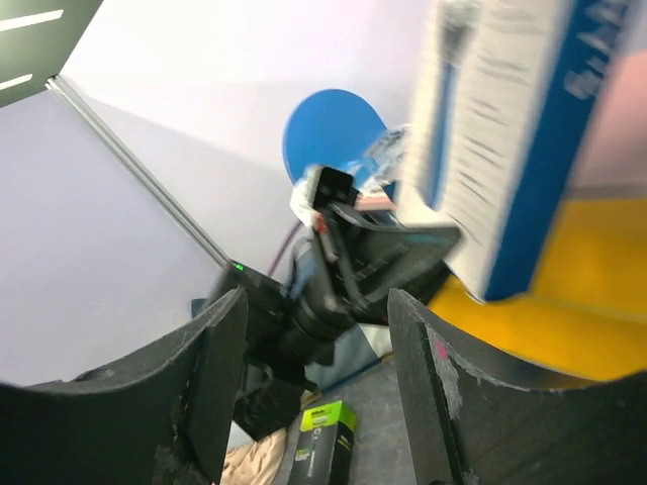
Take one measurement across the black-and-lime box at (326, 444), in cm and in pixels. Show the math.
True size: about 10.8 cm
Endpoints: (298, 440), (352, 448)
Size in the image = sqrt((352 - 298)^2 + (448 - 440)^2) = 55 px
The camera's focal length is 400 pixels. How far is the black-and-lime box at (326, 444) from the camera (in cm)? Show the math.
Depth = focal length * true size / size in the image = 400 * 10.8 / 55 = 78.5 cm
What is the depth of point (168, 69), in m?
0.878
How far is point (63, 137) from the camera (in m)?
0.980
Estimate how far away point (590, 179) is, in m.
0.273
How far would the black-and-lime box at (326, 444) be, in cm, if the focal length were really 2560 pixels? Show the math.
Depth = focal length * true size / size in the image = 2560 * 10.8 / 55 = 502.7 cm
